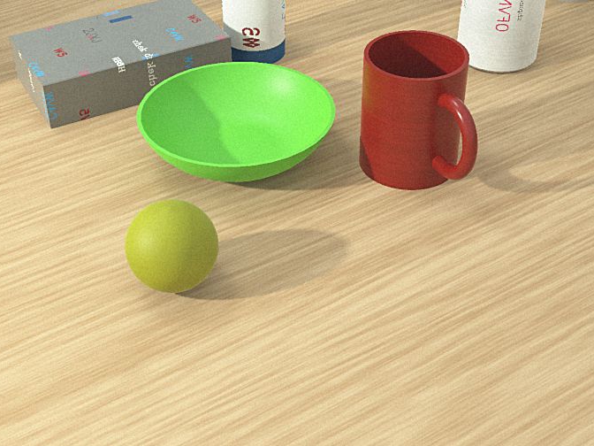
**Question:** Measure the ball seen at (x=171, y=245) to the point at (x=211, y=134), straight line. Report lengths in cm. No need to be exact. Digits only.
**Answer:** 19

**Question:** The bowl seen at (x=236, y=119) and the point at (x=209, y=11): which is further from the camera?
**Answer:** point at (x=209, y=11)

**Question:** How much farther into the scene does the box seen at (x=114, y=57) lie than the mug seen at (x=415, y=111) (cm)? No need to be exact. Digits only.
**Answer:** 11

**Question:** The point at (x=118, y=23) and the ball seen at (x=171, y=245): which one is nearer to the camera?
**Answer:** ball seen at (x=171, y=245)

**Question:** If you measured from the camera, would the point at (x=115, y=365) or the point at (x=308, y=149) be closer?
**Answer:** point at (x=115, y=365)

**Question:** Find the depth of the point at (x=450, y=2). Report lengths in cm. No need to be exact. Digits only.
**Answer:** 91

**Question:** The point at (x=208, y=7) is how far from the camera (cm)? No need to be exact. Digits only.
**Answer:** 90

**Question:** What depth does the camera see the point at (x=211, y=134) at (cm)? No need to be exact. Digits only.
**Answer:** 72

